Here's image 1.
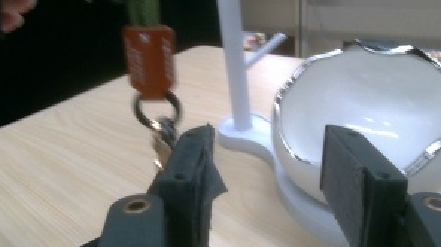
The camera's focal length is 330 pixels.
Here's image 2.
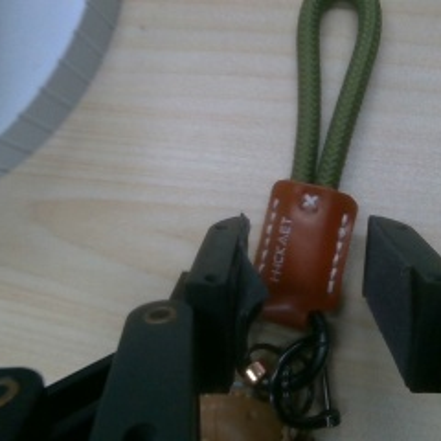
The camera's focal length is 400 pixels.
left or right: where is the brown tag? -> Right
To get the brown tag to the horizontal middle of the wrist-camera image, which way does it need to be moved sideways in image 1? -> Right
